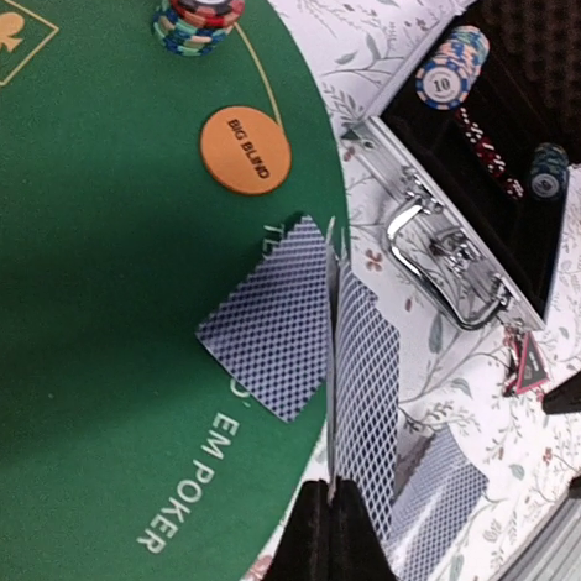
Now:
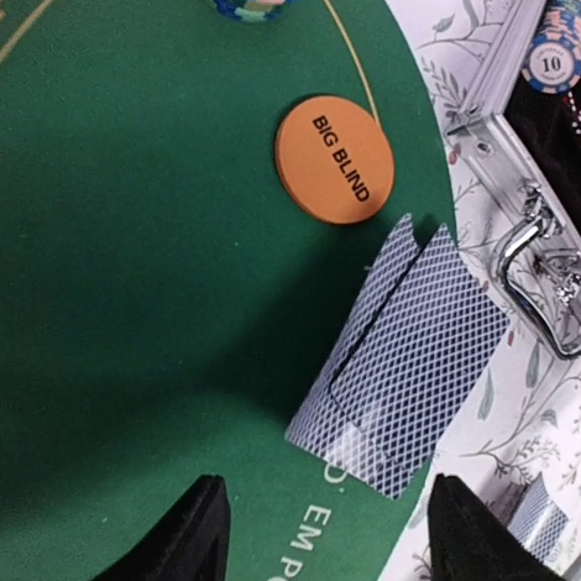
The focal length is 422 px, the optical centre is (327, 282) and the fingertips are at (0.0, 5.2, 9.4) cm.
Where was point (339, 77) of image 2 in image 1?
[251, 94]
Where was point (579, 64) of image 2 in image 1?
[465, 83]
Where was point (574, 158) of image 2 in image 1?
[470, 163]
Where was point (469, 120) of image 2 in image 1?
[355, 125]
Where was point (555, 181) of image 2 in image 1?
[433, 170]
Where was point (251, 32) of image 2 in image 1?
[188, 63]
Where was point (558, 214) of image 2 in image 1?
[437, 195]
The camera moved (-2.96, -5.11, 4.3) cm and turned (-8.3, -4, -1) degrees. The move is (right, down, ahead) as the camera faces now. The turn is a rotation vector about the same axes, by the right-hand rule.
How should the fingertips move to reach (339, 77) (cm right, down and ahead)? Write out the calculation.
Same point in image 1: (251, 94)
Lens distortion: too large to triangulate
Estimated depth: about 15.3 cm
Right of the camera: about 0.5 cm
Down from the camera: about -8.1 cm
From the fingertips = (right, down, depth) - fingertips = (0.5, -8.1, 15.3) - (0.0, 5.2, 9.4) = (0.5, -13.3, 5.9) cm
Between the fingers? no
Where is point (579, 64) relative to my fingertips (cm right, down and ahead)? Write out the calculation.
Same point in image 1: (465, 83)
Lens distortion: too large to triangulate
Estimated depth: about 19.9 cm
Right of the camera: about 15.1 cm
Down from the camera: about -13.1 cm
From the fingertips = (right, down, depth) - fingertips = (15.1, -13.1, 19.9) - (0.0, 5.2, 9.4) = (15.1, -18.3, 10.5) cm
Between the fingers? no
